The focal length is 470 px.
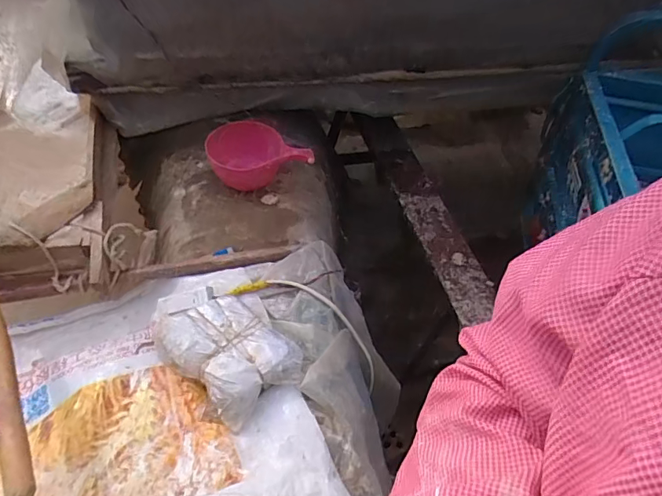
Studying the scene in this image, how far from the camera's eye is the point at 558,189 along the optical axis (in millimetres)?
1235

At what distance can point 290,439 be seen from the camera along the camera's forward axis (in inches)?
27.30

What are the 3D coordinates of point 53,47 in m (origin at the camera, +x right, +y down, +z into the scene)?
(-0.603, -0.440, 1.085)

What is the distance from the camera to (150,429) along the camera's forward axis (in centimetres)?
68.6

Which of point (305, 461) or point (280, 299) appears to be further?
point (280, 299)

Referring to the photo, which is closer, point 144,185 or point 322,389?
point 322,389

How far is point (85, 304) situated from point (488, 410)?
2.692ft

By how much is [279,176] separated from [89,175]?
1.251 feet

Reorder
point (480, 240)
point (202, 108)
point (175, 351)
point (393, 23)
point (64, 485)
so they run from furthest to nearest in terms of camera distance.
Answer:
point (480, 240), point (202, 108), point (393, 23), point (175, 351), point (64, 485)

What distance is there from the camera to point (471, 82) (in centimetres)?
123.6

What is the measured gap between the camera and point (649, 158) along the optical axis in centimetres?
133.1

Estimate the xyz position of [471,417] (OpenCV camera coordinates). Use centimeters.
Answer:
(8.3, 9.9, 26.8)

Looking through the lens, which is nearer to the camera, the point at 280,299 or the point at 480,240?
the point at 280,299

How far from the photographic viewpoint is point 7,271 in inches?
33.83

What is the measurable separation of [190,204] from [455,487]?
3.009 feet

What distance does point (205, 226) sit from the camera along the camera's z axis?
3.257 ft

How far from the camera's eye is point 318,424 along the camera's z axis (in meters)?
0.71

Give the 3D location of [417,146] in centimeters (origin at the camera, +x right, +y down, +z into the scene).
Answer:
(45.7, -53.5, 243.0)

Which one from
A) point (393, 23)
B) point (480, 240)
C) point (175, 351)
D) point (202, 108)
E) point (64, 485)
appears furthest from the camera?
point (480, 240)

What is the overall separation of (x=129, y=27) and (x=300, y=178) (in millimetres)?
465

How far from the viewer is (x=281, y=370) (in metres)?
0.73

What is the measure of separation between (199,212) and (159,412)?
0.45 m

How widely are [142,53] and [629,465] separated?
113.7cm
